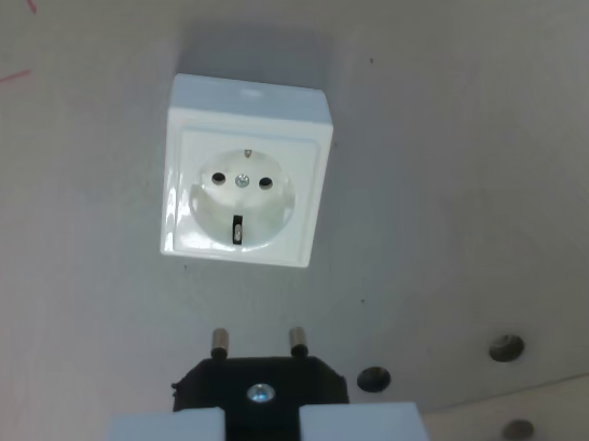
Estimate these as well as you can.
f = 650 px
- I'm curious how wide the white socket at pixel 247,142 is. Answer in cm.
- About 5.9 cm across.
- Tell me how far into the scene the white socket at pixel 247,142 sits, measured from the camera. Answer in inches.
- Roughly 9.3 in.
